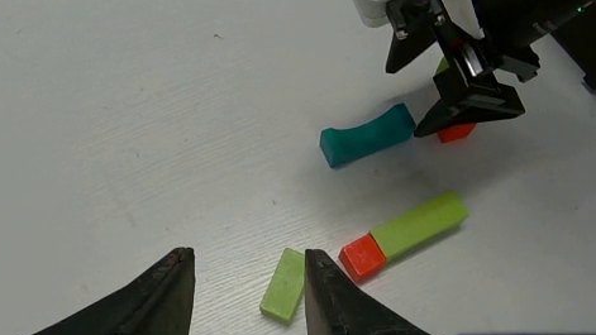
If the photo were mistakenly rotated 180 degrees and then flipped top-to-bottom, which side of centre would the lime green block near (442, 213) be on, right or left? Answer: left
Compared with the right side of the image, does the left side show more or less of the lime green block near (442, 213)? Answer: less
